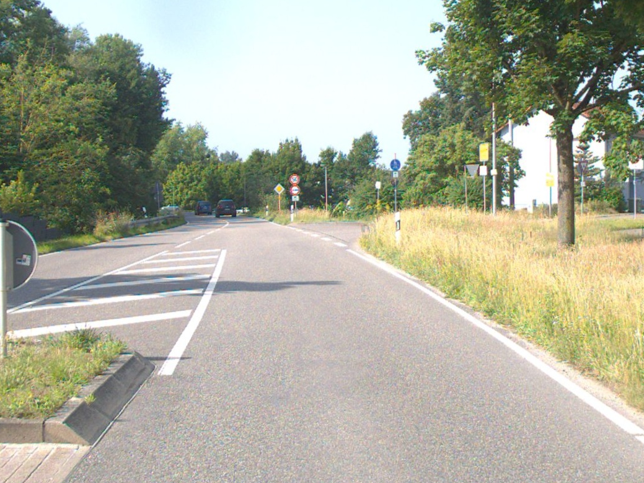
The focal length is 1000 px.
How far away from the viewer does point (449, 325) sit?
11.1 m

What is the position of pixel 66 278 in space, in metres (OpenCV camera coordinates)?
(-4.26, 0.57, 16.91)

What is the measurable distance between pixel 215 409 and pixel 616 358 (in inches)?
142

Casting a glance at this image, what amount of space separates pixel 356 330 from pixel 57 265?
11.5 m

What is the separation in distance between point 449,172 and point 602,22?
4228 centimetres

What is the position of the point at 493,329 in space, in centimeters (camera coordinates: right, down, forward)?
(187, 91, 1086)

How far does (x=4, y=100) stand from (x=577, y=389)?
4335 cm

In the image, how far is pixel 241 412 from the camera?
6.77m

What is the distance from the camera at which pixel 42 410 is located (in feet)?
20.6

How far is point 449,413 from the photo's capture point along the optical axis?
22.3 ft

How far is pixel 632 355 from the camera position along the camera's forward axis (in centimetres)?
823

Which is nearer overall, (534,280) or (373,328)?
(373,328)

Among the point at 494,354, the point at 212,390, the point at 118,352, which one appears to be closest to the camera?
the point at 212,390

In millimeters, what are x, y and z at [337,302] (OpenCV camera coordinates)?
(208, 773, 13304)

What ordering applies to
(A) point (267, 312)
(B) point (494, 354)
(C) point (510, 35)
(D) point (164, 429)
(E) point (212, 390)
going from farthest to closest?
(C) point (510, 35)
(A) point (267, 312)
(B) point (494, 354)
(E) point (212, 390)
(D) point (164, 429)

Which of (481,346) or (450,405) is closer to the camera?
(450,405)

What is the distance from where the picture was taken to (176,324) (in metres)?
11.0

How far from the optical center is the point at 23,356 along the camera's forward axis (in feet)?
24.4

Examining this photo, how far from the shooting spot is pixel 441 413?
22.4 ft

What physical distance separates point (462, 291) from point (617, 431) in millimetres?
8645

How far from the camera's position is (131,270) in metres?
18.6

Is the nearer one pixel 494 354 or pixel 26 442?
pixel 26 442

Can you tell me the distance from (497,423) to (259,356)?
3.09m
